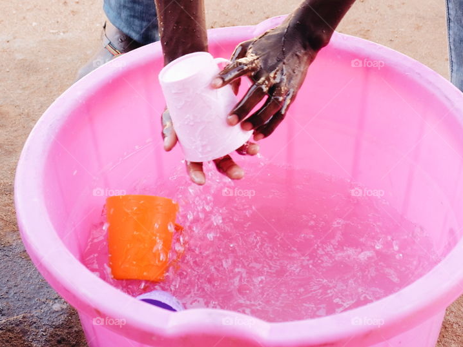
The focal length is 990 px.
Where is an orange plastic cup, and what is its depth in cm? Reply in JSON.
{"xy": [140, 235], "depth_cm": 116.2}
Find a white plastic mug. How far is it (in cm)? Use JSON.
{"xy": [200, 107], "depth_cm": 96.1}
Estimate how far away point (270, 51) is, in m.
1.004
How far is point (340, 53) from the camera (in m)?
1.177
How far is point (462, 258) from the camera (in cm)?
89.9
